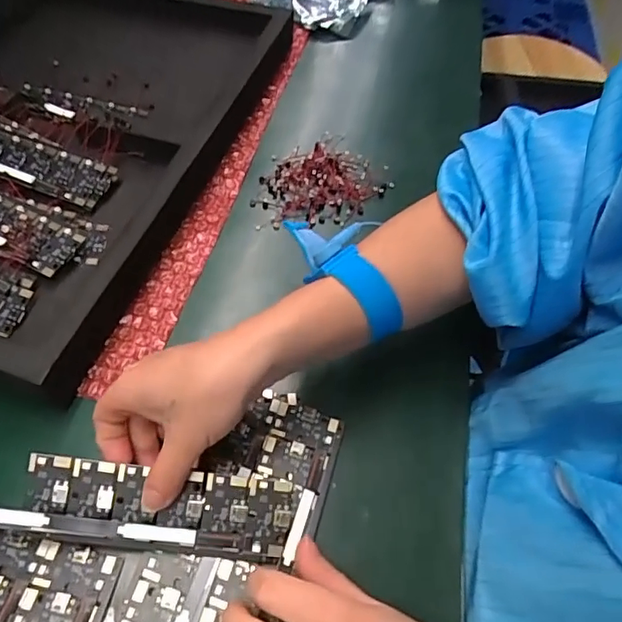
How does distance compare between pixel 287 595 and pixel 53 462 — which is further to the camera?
pixel 53 462

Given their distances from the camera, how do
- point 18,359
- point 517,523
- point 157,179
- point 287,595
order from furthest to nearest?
point 157,179 > point 18,359 > point 517,523 > point 287,595

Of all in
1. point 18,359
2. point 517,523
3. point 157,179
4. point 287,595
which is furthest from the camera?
point 157,179

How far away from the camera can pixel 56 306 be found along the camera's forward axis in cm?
31.1

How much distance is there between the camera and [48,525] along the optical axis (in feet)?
0.796

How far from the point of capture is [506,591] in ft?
0.766

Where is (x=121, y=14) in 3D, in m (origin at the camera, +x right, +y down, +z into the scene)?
(-0.205, -0.319, 0.526)

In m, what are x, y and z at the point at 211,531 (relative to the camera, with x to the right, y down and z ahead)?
(-0.050, 0.110, 0.255)

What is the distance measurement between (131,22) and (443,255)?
46.9 centimetres

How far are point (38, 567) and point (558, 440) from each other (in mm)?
262

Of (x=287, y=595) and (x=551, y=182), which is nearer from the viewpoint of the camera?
(x=287, y=595)

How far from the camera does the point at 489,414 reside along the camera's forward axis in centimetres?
30.3

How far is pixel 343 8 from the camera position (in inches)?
22.31

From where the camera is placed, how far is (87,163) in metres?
0.368

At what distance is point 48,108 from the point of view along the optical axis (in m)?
0.422

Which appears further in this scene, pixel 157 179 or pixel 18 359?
pixel 157 179

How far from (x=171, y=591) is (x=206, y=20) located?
504mm

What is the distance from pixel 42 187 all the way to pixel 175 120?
0.116 m

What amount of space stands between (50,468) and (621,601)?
24.7 cm

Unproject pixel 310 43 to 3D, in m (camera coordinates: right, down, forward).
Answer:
(-0.001, -0.287, 0.540)

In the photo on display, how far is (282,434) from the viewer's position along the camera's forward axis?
11.62 inches

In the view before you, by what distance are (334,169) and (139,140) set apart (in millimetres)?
158

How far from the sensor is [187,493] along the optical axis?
10.14 inches
